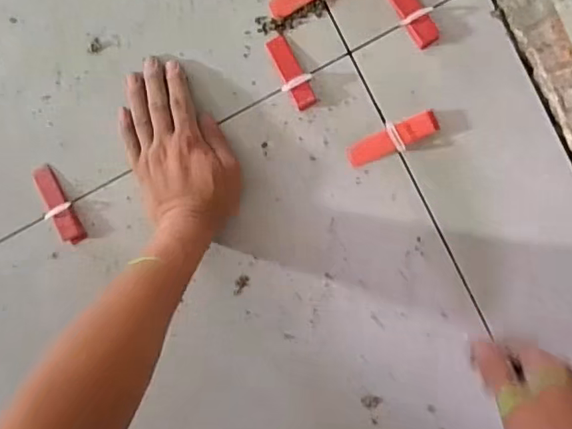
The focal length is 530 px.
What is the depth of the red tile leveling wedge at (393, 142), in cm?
50.8
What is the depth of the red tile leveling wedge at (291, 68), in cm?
51.0
